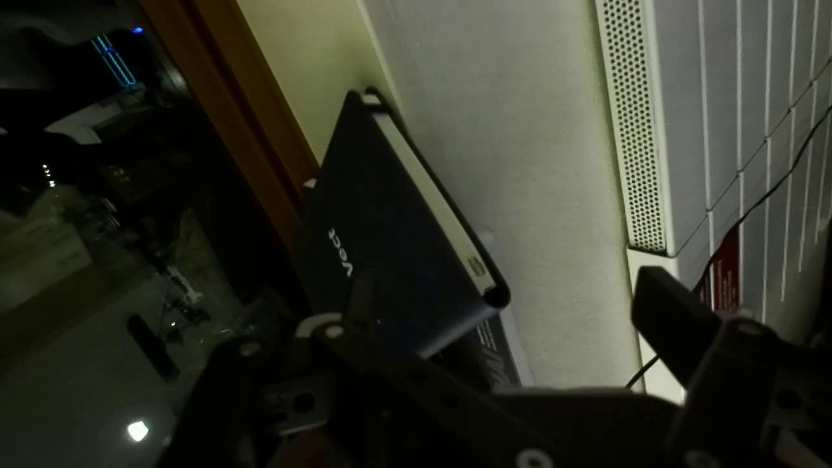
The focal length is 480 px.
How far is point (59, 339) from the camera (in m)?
3.510
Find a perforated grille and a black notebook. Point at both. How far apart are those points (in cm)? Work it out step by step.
Perforated grille: at (634, 151), depth ≈ 37.9 cm
Black notebook: at (388, 238), depth ≈ 26.1 cm
Gap across the image ≈ 20.0 cm
Depth gap = 37.9 − 26.1 = 11.8 cm
Straight-line distance = √(gap across the image² + depth gap²) = √(20.0² + 11.8²) = 23.2 cm
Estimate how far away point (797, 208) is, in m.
0.621
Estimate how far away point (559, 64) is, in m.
0.332
